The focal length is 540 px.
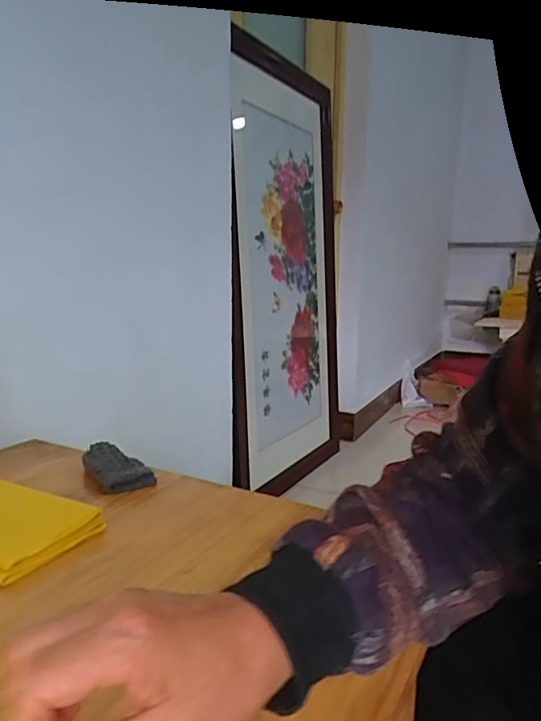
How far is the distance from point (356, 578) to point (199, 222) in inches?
40.85

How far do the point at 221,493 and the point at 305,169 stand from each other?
1.436 m

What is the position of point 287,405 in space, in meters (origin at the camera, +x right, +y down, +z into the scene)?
(0.057, 0.147, 1.787)

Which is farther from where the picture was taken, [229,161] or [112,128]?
[229,161]

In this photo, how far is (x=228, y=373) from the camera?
1.491 meters

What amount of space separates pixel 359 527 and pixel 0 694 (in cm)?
26.3

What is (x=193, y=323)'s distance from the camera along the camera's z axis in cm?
134.2

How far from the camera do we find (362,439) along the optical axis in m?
2.204

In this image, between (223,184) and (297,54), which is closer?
(223,184)

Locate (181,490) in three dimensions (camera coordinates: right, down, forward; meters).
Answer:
(-0.111, 0.162, 0.679)

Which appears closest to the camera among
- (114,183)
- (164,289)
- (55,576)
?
(55,576)

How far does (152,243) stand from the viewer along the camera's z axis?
1.073m

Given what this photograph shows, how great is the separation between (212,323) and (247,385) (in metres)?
0.266

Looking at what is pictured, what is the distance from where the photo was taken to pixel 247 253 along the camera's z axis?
153.9cm

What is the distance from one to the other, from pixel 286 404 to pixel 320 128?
999 mm

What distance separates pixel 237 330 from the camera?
151.4 centimetres

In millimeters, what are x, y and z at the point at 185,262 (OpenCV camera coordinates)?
(-191, -218, 1216)

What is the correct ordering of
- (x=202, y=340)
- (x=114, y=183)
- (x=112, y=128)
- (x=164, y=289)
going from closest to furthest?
1. (x=112, y=128)
2. (x=114, y=183)
3. (x=164, y=289)
4. (x=202, y=340)

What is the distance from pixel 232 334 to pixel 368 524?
119.9 cm

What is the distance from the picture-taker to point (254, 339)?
1607 millimetres

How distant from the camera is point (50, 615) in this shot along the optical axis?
0.444 meters

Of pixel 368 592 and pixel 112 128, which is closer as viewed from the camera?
pixel 368 592

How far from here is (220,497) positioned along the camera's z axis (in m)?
0.658
